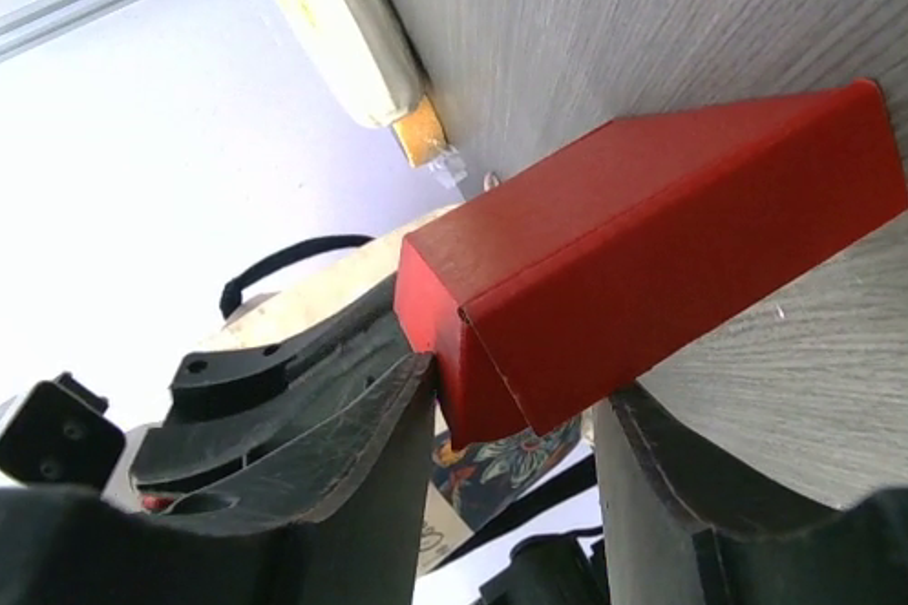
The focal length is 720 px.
gap fingertips the red paper box near <550, 289>:
4 centimetres
